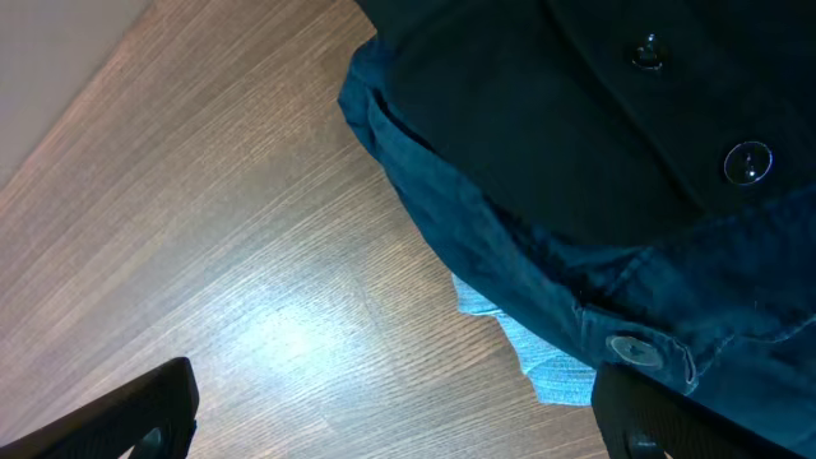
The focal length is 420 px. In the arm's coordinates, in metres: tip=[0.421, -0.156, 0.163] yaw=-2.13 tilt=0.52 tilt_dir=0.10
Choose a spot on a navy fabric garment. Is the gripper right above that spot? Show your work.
Navy fabric garment: at (690, 306)
Spot straight below the gripper: (481, 295)
Error right in the picture: about 0.073 m
Error up in the picture: about 0.010 m, ignoring height (the point only appears below the landing spot because of the viewpoint)
Picture right, in the arm's axes = (cos(yaw), sin(yaw)) = (cos(-2.13), sin(-2.13)) = (-0.531, -0.848)
Picture up, in the arm's axes = (-sin(yaw), cos(yaw)) = (0.848, -0.531)
Move = error right * picture right + error up * picture up = 0.073 * (-0.531, -0.848) + 0.010 * (0.848, -0.531) = (-0.030, -0.067) m
New position = tip + move = (0.421, -0.156) + (-0.030, -0.067) = (0.391, -0.223) m
Distance to move = sqrt((-0.030)^2 + (-0.067)^2) = 0.073 m
Lined up (within 0.02 m)? 0.073 >= 0.02, so no
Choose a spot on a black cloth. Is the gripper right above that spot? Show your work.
Black cloth: at (590, 139)
Spot straight below the gripper: (481, 295)
Error right in the picture: about 0.043 m
Error up in the picture: about 0.061 m
Picture right, in the arm's axes = (cos(yaw), sin(yaw)) = (cos(-2.13), sin(-2.13)) = (-0.531, -0.848)
Picture up, in the arm's axes = (-sin(yaw), cos(yaw)) = (0.848, -0.531)
Move = error right * picture right + error up * picture up = 0.043 * (-0.531, -0.848) + 0.061 * (0.848, -0.531) = (0.029, -0.069) m
New position = tip + move = (0.421, -0.156) + (0.029, -0.069) = (0.450, -0.225) m
Distance to move = sqrt(0.029^2 + (-0.069)^2) = 0.075 m
Lined up (within 0.02 m)? 0.075 >= 0.02, so no
